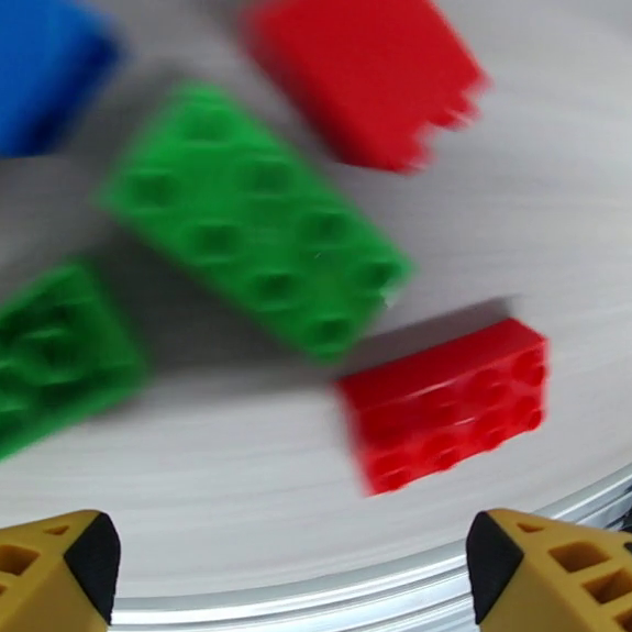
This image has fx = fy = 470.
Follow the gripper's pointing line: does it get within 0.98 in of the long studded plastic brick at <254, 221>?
No
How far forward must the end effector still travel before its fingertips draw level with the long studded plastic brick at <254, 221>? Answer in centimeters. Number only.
3.2
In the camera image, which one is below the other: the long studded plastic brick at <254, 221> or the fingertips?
The fingertips
